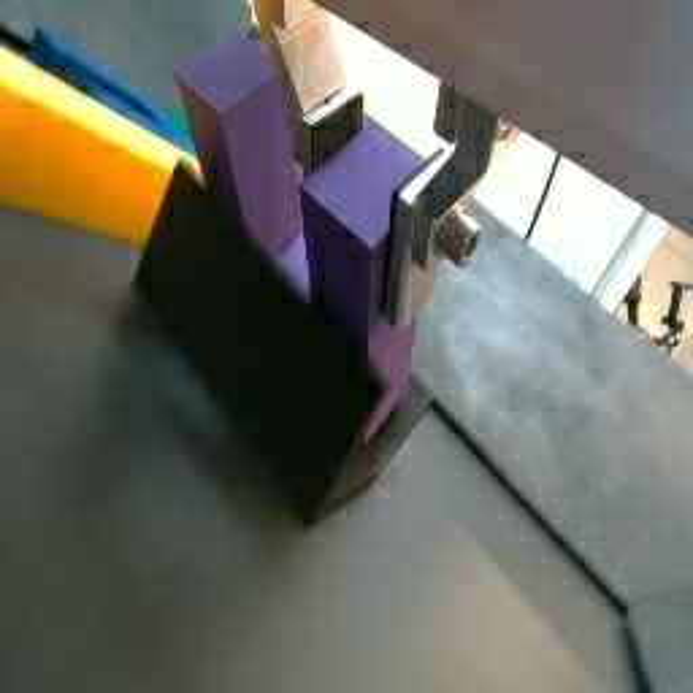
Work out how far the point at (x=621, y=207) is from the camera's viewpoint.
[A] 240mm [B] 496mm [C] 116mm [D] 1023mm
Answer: B
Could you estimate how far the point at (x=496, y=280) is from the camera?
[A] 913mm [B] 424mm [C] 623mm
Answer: B
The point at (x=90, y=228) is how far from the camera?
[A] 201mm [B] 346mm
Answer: A
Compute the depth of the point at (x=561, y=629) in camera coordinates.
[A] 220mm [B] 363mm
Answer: A
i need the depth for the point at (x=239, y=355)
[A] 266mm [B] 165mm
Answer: B
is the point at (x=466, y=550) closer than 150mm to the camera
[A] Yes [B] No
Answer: B
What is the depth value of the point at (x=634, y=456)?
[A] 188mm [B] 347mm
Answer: B
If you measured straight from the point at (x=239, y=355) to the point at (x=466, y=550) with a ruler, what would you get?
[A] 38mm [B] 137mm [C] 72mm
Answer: B
